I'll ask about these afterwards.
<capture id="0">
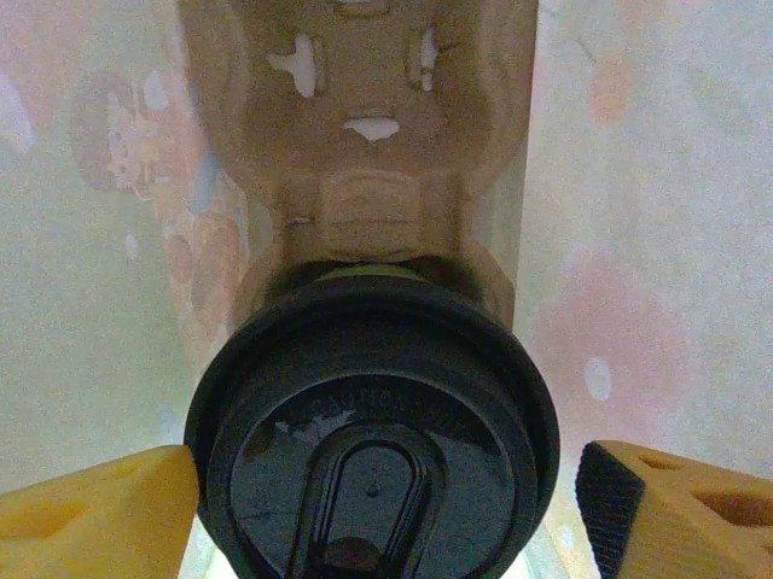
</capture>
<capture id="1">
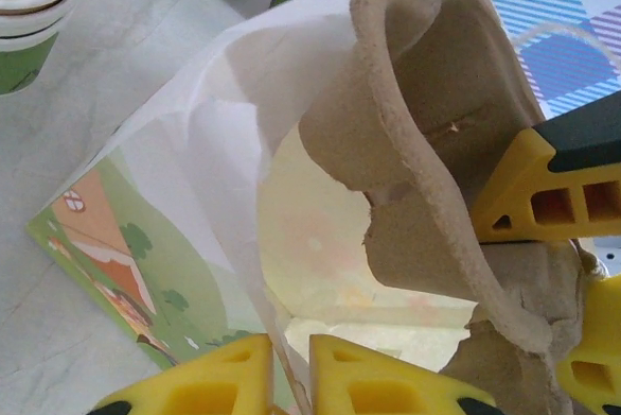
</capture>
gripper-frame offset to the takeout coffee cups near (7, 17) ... left 0.122 meters, up 0.065 meters and forward 0.128 meters
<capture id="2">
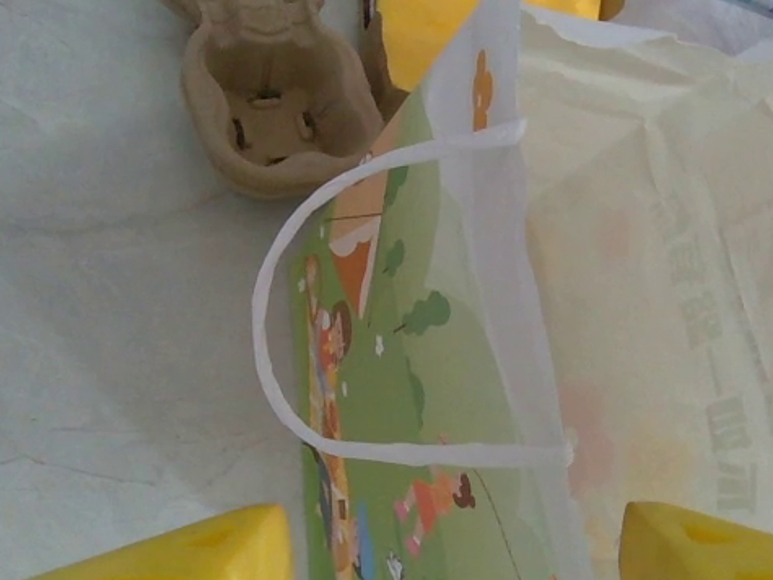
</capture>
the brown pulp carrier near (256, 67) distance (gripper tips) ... 0.354 meters
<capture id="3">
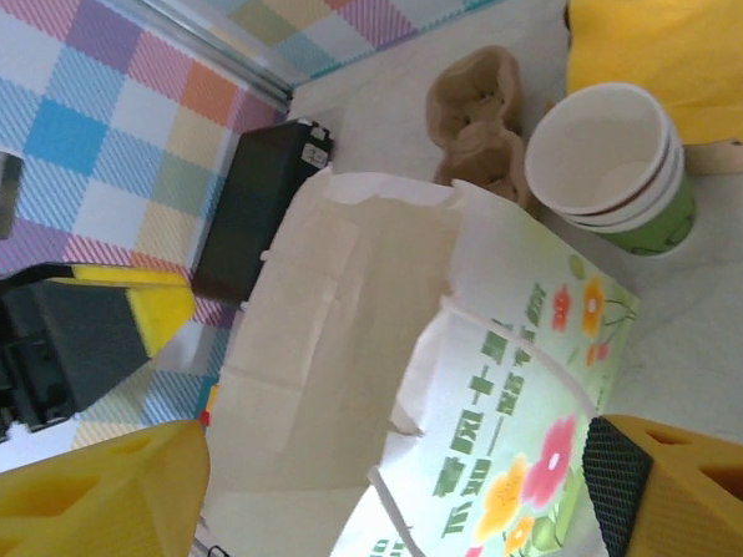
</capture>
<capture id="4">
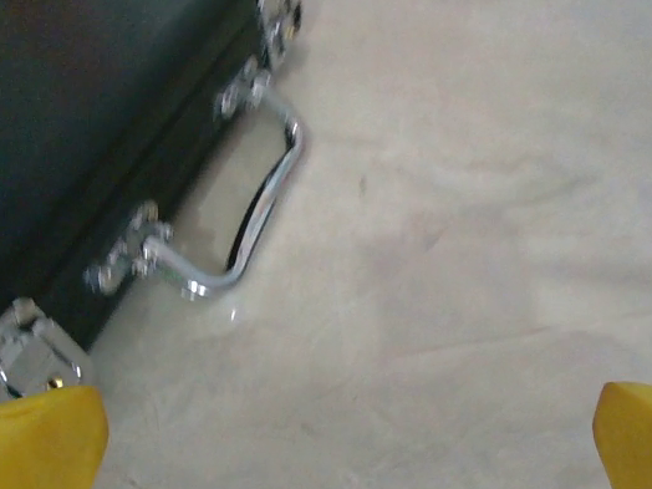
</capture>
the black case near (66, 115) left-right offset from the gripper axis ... left 0.090 meters
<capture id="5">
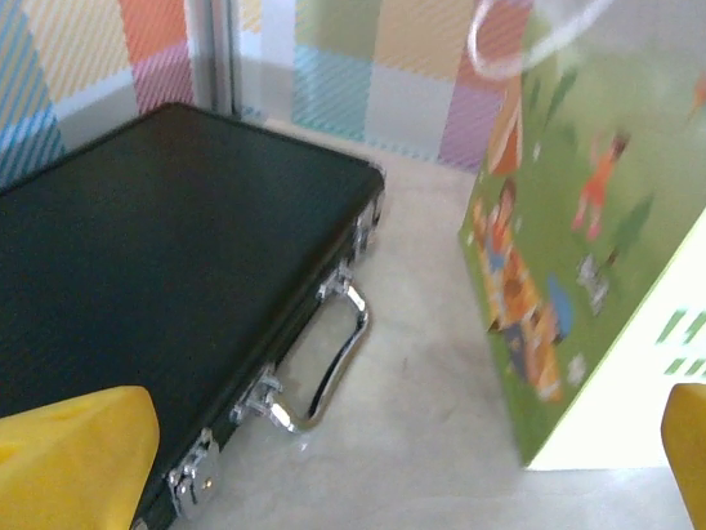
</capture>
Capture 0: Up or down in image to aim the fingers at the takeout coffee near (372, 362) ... up
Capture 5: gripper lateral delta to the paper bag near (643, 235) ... right 0.097 meters
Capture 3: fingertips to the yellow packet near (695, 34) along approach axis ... 0.364 meters
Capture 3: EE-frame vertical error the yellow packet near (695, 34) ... up 0.063 meters
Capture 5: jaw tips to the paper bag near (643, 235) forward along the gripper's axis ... 0.113 meters
